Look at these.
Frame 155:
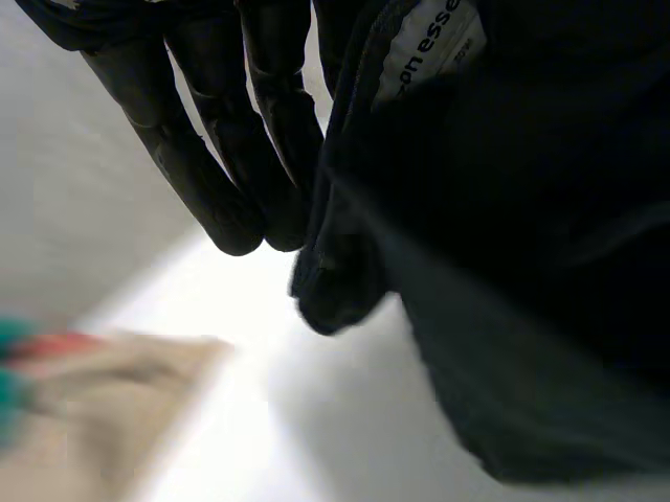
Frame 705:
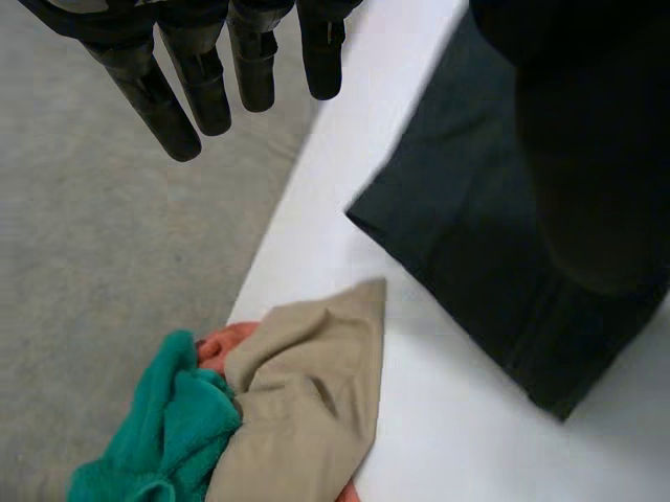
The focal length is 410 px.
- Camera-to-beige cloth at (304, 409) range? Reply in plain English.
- Seen from the camera, the beige cloth at (304, 409) lies at a depth of 11.4 inches.
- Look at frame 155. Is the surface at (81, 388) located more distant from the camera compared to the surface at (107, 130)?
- No
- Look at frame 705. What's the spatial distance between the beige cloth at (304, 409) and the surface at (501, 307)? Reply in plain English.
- The estimated distance from the surface at (501, 307) to the beige cloth at (304, 409) is 6.0 inches.
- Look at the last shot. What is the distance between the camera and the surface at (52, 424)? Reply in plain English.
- The surface at (52, 424) is at a depth of 20.2 inches.
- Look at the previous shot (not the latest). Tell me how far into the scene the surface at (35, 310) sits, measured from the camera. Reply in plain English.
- The surface at (35, 310) lies at roughly 20.3 inches from the camera.
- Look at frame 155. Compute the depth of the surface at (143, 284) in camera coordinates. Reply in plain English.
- Seen from the camera, the surface at (143, 284) lies at a depth of 19.9 inches.
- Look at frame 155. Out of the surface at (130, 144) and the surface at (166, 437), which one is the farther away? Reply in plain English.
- In terms of distance to the camera, between the surface at (130, 144) and the surface at (166, 437) the larger belongs to the surface at (130, 144).
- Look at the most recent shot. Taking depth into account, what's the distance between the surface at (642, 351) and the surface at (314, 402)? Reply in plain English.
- As the crow flies, the surface at (642, 351) to the surface at (314, 402) is 7.7 inches.
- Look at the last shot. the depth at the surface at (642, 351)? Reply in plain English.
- The estimated depth of the surface at (642, 351) from the camera is 6.7 inches.
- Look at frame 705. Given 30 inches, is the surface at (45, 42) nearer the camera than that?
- Yes
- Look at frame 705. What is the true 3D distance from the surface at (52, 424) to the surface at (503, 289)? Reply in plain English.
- The surface at (52, 424) and the surface at (503, 289) are 22.3 inches apart.
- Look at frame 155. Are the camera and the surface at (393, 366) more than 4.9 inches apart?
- Yes
